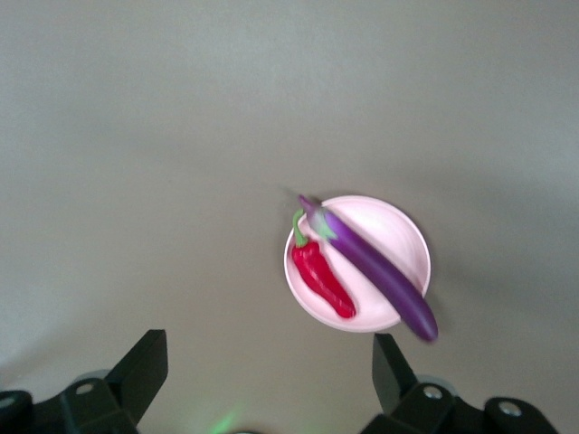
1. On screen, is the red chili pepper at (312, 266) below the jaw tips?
no
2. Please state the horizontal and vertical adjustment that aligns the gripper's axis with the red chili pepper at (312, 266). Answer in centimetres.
right: 3.8 cm and down: 2.8 cm
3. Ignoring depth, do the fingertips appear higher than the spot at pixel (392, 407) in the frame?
yes
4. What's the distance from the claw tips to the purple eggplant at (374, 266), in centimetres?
29.9 cm
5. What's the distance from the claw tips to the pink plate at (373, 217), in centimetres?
34.3 cm
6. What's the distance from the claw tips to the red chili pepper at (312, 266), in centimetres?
32.3 cm
